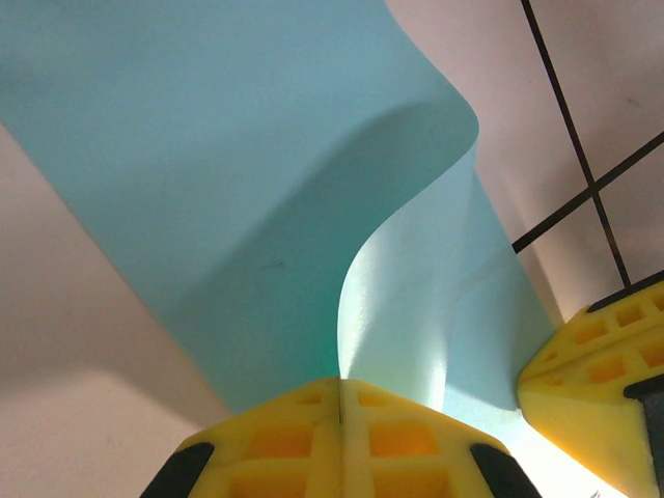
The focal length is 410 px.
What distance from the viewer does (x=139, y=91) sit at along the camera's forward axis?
0.299 ft

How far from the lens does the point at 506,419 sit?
134 millimetres

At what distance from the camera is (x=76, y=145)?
0.283 ft

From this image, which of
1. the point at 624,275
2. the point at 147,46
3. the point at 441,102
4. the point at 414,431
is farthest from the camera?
the point at 624,275

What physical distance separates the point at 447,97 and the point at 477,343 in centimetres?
7.7

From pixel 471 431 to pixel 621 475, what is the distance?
0.238 feet

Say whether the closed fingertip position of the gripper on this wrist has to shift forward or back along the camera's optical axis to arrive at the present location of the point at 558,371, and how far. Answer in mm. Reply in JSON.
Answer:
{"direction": "forward", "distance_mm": 30}

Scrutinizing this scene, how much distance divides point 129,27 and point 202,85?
0.75 inches

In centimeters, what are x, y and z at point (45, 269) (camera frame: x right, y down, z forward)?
(-5.9, 0.4, 8.4)

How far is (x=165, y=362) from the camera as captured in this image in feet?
0.31

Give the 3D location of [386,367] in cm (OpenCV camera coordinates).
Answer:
(1.3, 2.6, 9.3)

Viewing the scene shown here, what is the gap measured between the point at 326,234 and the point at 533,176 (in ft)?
0.26

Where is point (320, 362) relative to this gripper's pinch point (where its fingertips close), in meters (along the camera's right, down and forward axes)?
(-0.004, -0.005, 0.014)

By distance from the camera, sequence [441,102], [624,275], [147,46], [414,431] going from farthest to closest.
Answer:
[624,275]
[441,102]
[147,46]
[414,431]

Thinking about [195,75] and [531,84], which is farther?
[531,84]

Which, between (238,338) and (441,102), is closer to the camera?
(238,338)

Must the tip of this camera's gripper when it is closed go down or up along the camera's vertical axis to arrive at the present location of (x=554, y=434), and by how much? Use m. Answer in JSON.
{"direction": "down", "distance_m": 0.022}

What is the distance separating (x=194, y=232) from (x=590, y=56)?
0.16 metres

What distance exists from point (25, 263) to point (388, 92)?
0.10 metres

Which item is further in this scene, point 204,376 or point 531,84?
point 531,84

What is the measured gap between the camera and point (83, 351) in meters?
0.09

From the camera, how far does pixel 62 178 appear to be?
8.5 centimetres

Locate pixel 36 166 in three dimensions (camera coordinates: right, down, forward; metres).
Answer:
(-0.060, -0.017, 0.083)

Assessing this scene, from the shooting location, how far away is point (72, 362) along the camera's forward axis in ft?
0.28

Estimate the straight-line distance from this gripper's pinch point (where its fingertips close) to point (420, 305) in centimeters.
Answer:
2.9

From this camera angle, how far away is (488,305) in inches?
5.16

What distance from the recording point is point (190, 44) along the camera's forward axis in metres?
0.10
